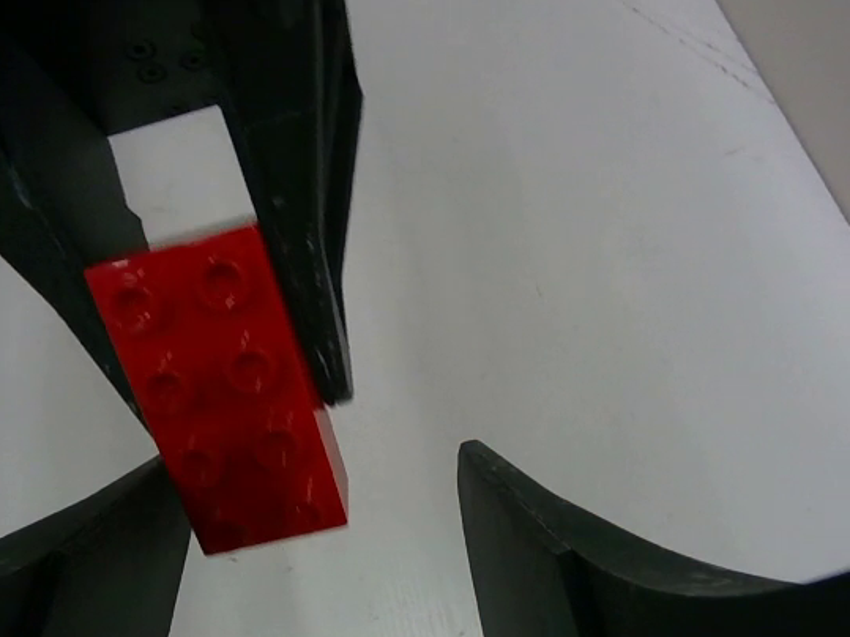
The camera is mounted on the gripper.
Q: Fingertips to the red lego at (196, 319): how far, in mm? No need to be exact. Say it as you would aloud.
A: Fifty-three millimetres.
